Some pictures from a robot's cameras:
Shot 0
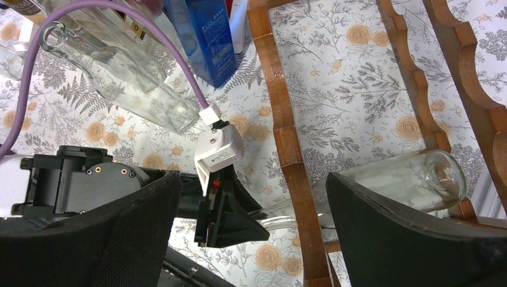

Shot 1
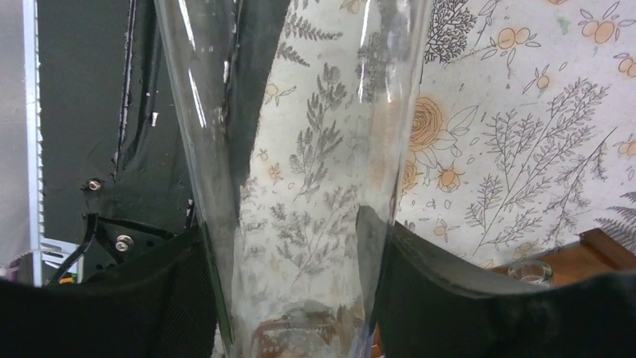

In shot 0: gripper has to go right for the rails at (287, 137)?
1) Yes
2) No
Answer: 1) Yes
